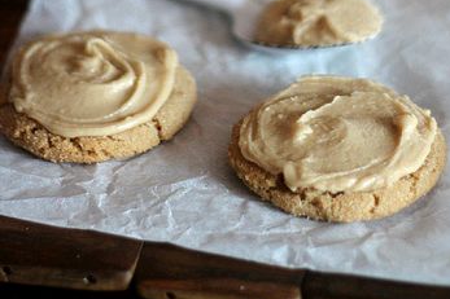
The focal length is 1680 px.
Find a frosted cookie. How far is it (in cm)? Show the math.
Pixel: (337, 150)
Endpoints: (231, 145), (444, 153)
Size in the image = √((444 - 231)² + (153 - 145)²) = 213 px
Actual size ≈ 7.5 cm
Distance = focal length · actual size / size in the image = 1680 · 7.5 / 213 = 59.2 cm
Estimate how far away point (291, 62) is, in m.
0.666
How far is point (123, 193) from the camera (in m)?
0.600
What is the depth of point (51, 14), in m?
0.693
